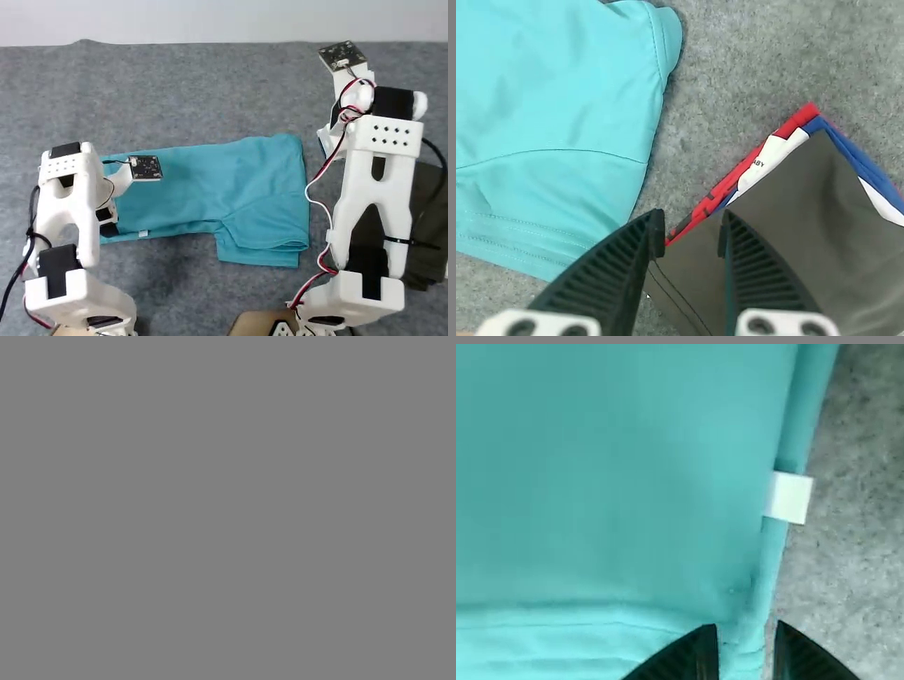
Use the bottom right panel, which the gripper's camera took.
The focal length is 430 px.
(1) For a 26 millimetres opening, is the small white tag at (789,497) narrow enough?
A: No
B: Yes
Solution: B
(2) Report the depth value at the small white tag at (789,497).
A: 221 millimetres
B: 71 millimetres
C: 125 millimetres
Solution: C
